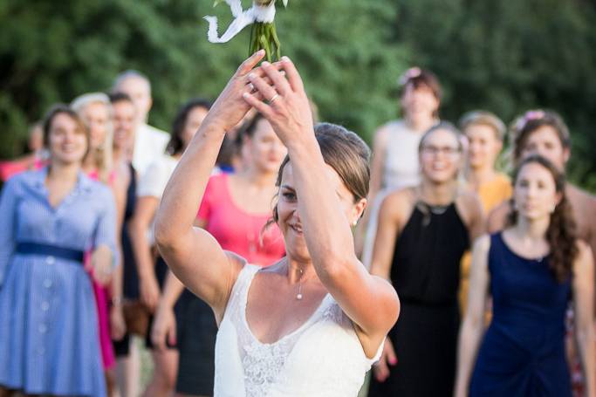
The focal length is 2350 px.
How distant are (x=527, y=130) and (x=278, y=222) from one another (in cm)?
798

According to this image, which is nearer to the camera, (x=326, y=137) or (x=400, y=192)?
(x=326, y=137)

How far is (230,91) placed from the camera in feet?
20.0

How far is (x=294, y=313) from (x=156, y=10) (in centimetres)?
4368

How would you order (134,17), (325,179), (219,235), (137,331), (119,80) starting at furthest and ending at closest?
(134,17)
(119,80)
(137,331)
(219,235)
(325,179)

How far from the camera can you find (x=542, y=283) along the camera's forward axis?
12.2m

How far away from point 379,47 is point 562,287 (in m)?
49.1

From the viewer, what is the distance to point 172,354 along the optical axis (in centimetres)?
1435

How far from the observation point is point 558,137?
14277 mm

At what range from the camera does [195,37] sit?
161 ft

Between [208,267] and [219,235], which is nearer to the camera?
[208,267]

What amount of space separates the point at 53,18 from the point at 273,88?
138 feet

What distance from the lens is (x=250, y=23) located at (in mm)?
6366

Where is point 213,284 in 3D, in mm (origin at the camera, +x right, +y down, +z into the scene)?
(-240, 243, 6674)

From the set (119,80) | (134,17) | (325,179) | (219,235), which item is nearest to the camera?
(325,179)

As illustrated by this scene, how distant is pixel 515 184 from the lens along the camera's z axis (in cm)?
1264

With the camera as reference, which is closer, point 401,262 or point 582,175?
point 401,262

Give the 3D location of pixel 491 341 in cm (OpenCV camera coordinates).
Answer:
(102, 75, 1237)

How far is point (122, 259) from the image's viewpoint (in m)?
16.4

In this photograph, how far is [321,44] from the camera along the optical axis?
2345 inches

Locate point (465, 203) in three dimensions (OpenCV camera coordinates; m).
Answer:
(0.97, 0.03, 13.63)

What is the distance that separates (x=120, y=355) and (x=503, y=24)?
2120 inches

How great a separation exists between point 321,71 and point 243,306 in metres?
52.5
